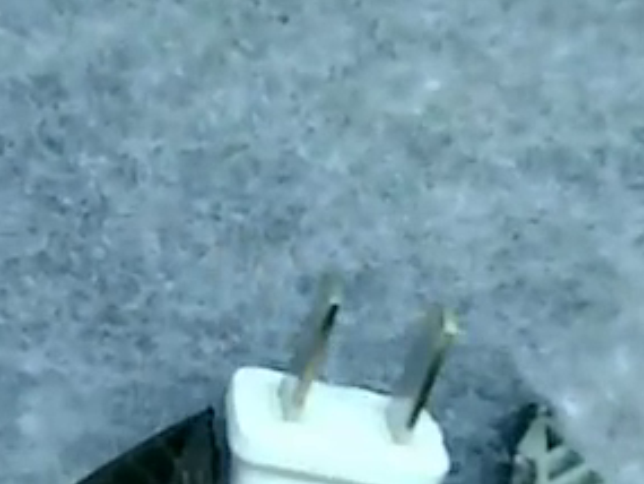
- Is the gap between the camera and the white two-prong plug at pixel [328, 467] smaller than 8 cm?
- No.
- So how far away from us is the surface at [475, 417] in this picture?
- About 11.9 cm.
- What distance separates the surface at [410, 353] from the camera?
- About 11.6 cm.
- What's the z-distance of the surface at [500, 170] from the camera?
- About 10.9 cm.
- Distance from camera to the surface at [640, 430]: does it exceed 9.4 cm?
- Yes.
